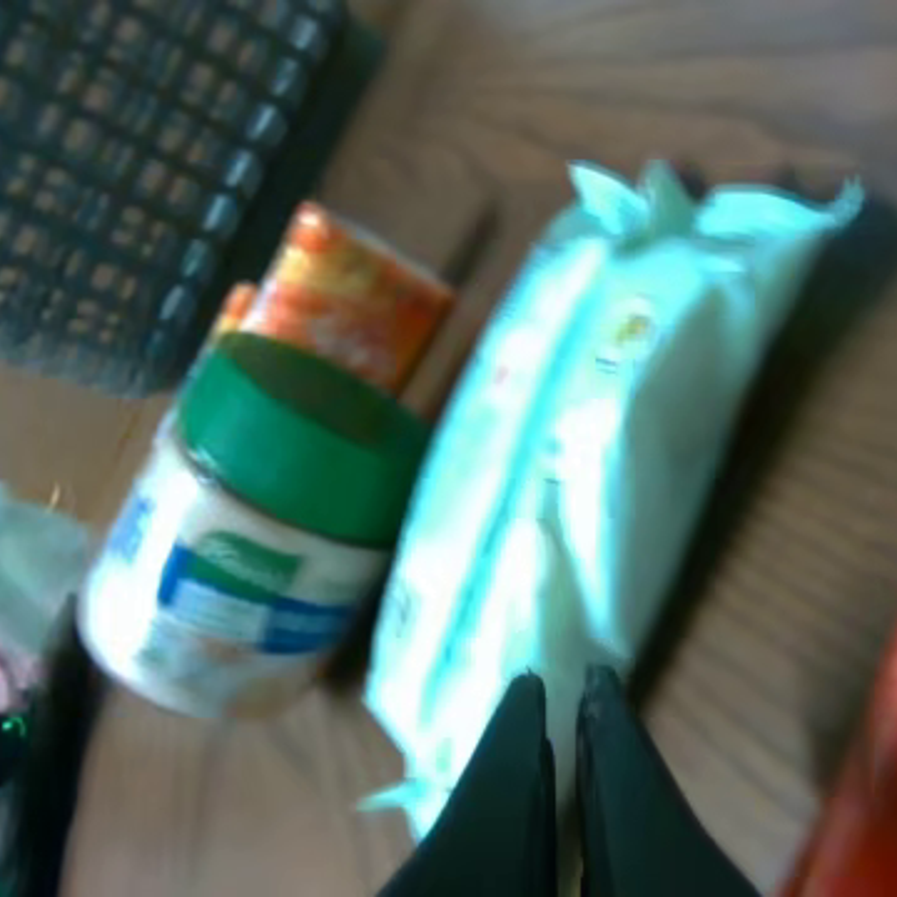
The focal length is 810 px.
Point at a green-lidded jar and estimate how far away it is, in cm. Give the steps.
Pixel: (242, 564)
Edges: (140, 480), (370, 595)
Size in pixels = sqrt((370 - 140)^2 + (595 - 480)^2) = 257 px
Actual size ≈ 6.2 cm
Depth = focal length * actual size / size in pixels = 810 * 6.2 / 257 = 19.5 cm
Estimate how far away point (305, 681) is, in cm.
21.3
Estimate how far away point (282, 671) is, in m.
0.202
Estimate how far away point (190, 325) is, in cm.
59.7
